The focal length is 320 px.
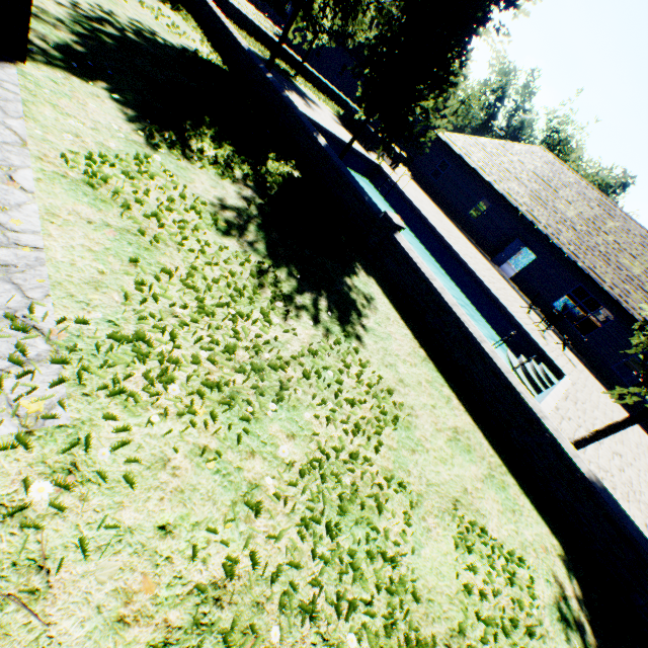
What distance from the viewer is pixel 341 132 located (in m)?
18.2

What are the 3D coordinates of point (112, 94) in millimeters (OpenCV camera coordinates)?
(-3248, -3528, 4984)

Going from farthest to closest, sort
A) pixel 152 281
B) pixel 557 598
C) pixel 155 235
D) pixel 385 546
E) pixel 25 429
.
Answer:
pixel 557 598 → pixel 155 235 → pixel 152 281 → pixel 385 546 → pixel 25 429

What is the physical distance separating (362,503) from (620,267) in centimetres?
2609

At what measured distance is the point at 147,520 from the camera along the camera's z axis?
1964mm

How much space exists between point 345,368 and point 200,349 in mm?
1899

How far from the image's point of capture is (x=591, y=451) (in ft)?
28.7

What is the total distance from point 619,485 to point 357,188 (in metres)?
10.0

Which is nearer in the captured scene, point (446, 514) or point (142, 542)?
point (142, 542)

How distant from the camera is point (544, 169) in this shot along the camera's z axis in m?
25.0

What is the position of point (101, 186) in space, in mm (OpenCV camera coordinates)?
(-2437, -1504, 3553)

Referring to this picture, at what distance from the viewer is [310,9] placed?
11352 mm

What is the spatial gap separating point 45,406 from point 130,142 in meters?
3.98

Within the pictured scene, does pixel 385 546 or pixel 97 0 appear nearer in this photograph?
pixel 385 546

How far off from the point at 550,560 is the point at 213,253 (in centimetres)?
593

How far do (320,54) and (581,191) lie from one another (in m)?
30.1

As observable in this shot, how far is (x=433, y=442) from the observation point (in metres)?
4.38

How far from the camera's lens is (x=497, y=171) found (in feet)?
80.9

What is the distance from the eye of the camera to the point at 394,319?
618 cm

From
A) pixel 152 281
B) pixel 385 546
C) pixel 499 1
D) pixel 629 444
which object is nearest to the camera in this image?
pixel 385 546

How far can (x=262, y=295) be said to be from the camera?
13.5ft

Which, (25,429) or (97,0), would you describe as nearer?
(25,429)

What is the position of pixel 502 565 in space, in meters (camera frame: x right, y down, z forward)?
(2.00, 2.71, 3.63)
